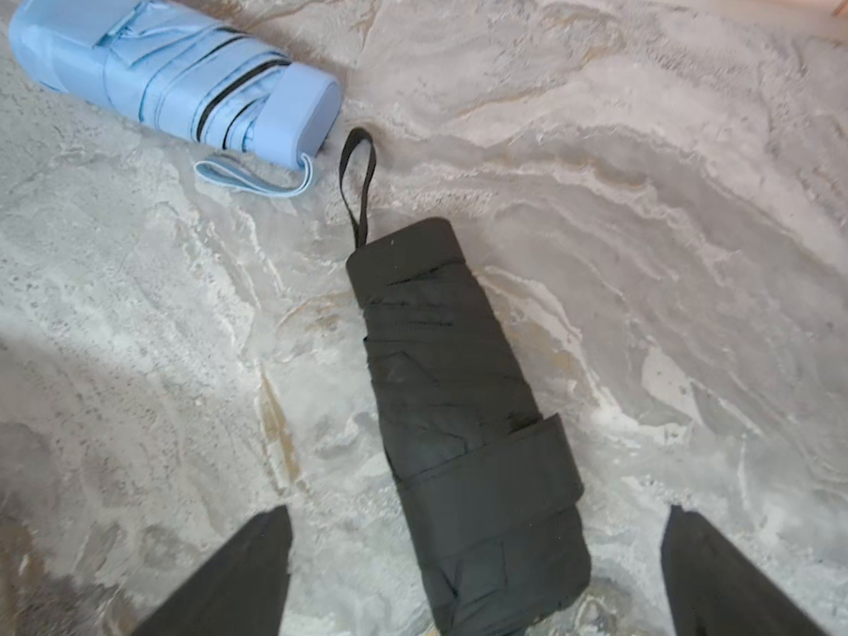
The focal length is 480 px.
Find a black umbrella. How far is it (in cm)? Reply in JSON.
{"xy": [486, 476], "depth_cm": 18.6}
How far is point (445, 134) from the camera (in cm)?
26.9
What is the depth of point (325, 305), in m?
0.24
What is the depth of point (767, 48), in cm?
28.8
